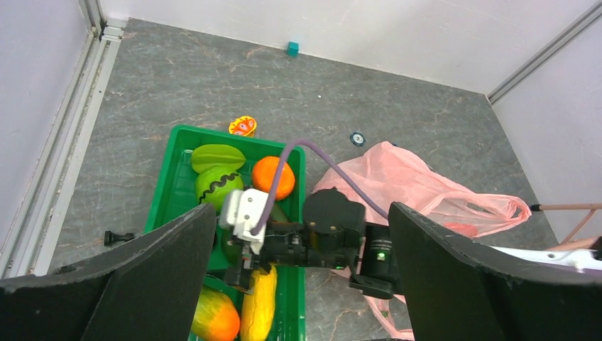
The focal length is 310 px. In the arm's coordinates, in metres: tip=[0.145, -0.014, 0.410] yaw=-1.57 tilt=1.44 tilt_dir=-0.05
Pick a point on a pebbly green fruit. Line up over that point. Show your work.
Pebbly green fruit: pixel (218, 180)
Going straight down, the gripper lands at: (226, 313)
Gap right in the image ≈ -0.042 m
Gap up in the image ≈ 0.184 m
Image right, in the arm's axes = (cos(yaw), sin(yaw)) = (cos(-1.57), sin(-1.57)) = (0.001, -1.000)
Image up, in the arm's axes = (-sin(yaw), cos(yaw)) = (1.000, 0.001)
Move = gap right × image right + gap up × image up = -0.042 × (0.001, -1.000) + 0.184 × (1.000, 0.001) = (0.184, 0.042) m
Target = tip + move = (0.145, -0.014) + (0.184, 0.042) = (0.329, 0.028) m
Length of the move = √(0.184² + 0.042²) = 0.189 m
Lined up already (within 0.02 m)? 0.189 ≥ 0.02, so no
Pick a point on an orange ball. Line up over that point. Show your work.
Orange ball: pixel (264, 168)
Going straight down, the gripper lands at: (226, 313)
Gap right in the image ≈ 0.034 m
Gap up in the image ≈ 0.234 m
Image right, in the arm's axes = (cos(yaw), sin(yaw)) = (cos(-1.57), sin(-1.57)) = (0.001, -1.000)
Image up, in the arm's axes = (-sin(yaw), cos(yaw)) = (1.000, 0.001)
Move = gap right × image right + gap up × image up = 0.034 × (0.001, -1.000) + 0.234 × (1.000, 0.001) = (0.234, -0.034) m
Target = tip + move = (0.145, -0.014) + (0.234, -0.034) = (0.379, -0.048) m
Length of the move = √(0.234² + (-0.034)²) = 0.236 m
Lined up already (within 0.02 m)? 0.236 ≥ 0.02, so no
